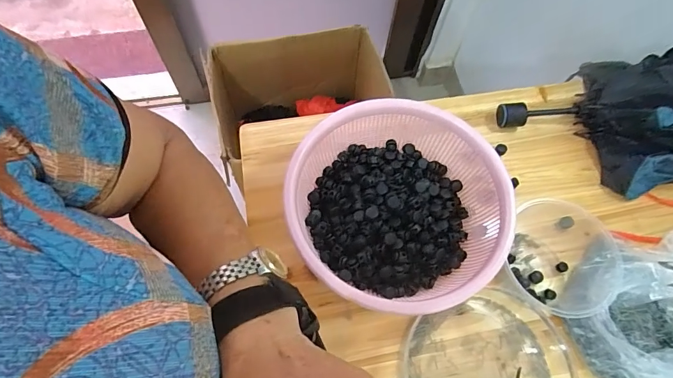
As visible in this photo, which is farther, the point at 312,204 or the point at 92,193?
the point at 312,204

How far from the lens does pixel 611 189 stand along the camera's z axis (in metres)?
0.626

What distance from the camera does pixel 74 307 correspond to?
161 millimetres

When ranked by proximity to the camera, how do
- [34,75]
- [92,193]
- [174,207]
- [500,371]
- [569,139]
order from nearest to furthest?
[34,75], [92,193], [174,207], [500,371], [569,139]

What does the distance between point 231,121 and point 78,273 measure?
138.5 cm

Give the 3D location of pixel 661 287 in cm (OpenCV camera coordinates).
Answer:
(39.5, 11.9, 48.9)

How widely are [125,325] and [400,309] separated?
12.61 inches

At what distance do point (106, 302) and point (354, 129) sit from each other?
0.518 meters

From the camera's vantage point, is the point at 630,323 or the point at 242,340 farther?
the point at 630,323

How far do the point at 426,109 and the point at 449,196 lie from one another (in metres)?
0.130

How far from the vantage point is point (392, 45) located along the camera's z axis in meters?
1.716

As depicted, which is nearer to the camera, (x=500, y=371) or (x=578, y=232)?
(x=500, y=371)

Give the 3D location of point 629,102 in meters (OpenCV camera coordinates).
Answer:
(0.454, -0.134, 0.624)

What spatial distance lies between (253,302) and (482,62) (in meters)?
1.495

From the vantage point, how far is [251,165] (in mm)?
629

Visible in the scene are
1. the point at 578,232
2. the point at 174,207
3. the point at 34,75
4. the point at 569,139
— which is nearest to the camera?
the point at 34,75

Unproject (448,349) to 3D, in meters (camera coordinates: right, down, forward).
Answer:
(0.145, 0.208, 0.523)

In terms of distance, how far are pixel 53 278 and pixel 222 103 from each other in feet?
4.416

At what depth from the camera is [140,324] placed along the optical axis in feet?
0.595

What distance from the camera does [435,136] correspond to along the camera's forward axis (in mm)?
656

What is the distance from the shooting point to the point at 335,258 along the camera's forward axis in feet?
1.707

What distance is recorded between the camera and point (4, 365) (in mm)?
135

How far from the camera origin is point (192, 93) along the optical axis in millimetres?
1514
